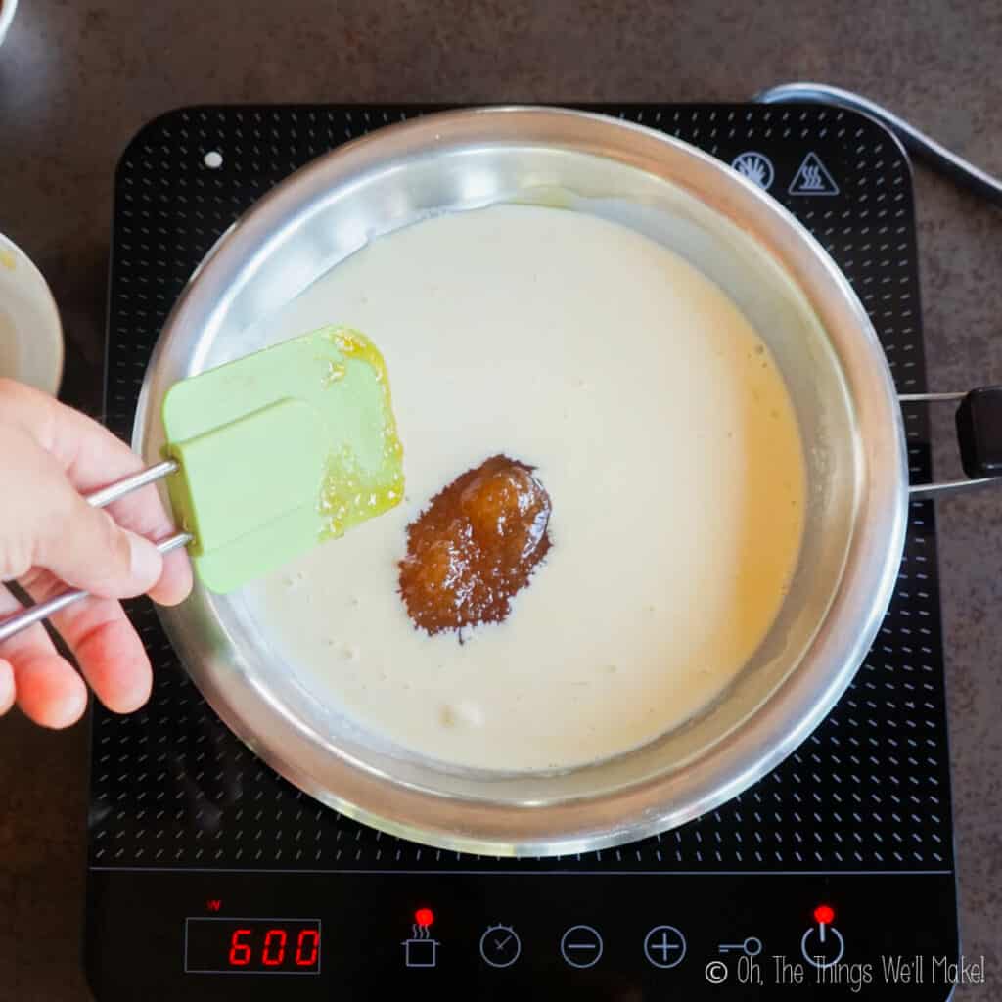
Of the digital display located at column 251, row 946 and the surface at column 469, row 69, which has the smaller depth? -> the digital display located at column 251, row 946
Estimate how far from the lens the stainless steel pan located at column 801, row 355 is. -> 547 mm
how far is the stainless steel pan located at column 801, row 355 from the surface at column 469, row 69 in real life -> 169 mm
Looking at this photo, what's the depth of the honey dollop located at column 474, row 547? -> 542 mm
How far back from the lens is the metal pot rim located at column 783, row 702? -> 493 mm
